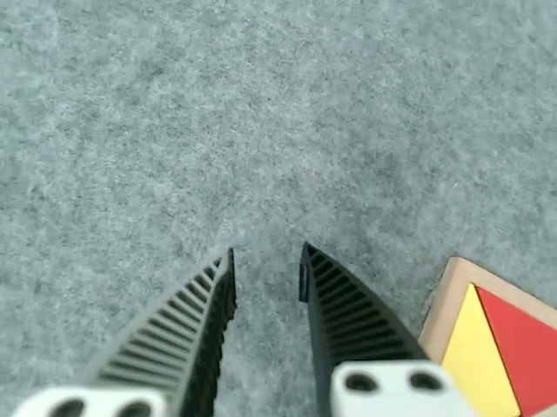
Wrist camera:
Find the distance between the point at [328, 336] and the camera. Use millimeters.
93 mm from the camera.
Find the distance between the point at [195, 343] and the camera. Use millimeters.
88 mm from the camera.
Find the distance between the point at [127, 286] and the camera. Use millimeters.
173 mm from the camera.
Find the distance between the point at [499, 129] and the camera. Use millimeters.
233 mm from the camera.
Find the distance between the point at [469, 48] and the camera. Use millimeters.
240 mm from the camera.
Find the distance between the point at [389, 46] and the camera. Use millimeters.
228 mm from the camera.
